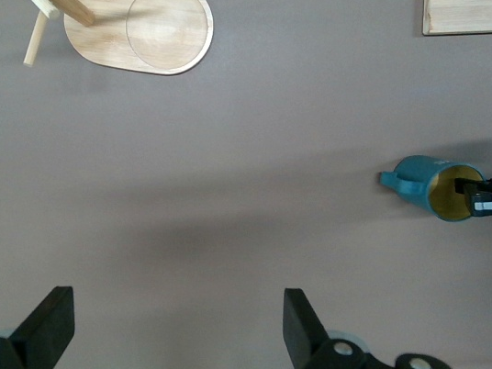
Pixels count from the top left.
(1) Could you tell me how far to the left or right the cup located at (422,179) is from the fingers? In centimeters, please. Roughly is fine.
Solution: 31 centimeters to the right
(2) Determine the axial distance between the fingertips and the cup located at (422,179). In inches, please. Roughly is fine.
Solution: about 13 inches
